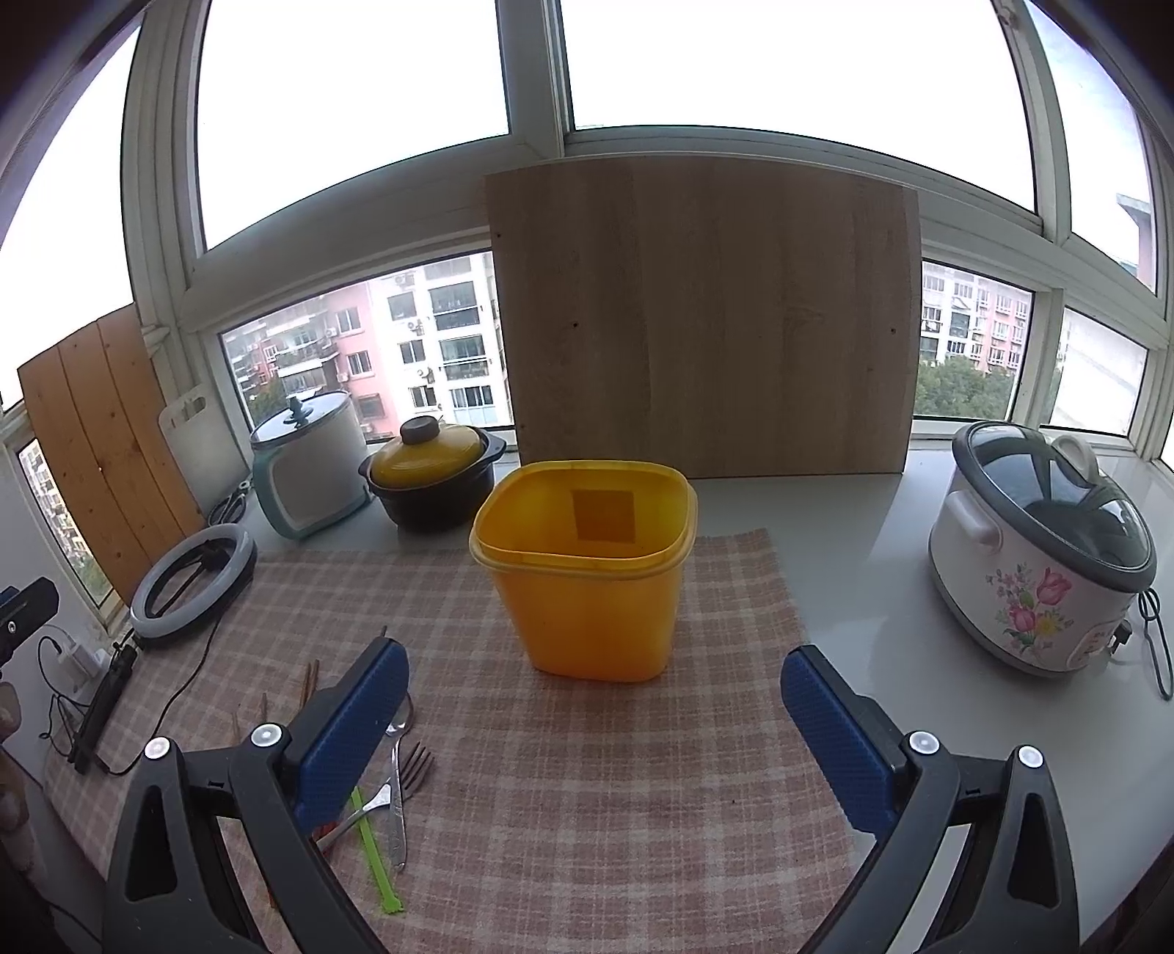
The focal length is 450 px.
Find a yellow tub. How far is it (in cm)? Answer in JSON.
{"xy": [588, 580], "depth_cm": 26.2}
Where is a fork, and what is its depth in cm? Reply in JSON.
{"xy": [415, 764], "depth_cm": 28.6}
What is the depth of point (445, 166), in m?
0.42
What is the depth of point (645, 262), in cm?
45.7
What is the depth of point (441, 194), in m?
0.44
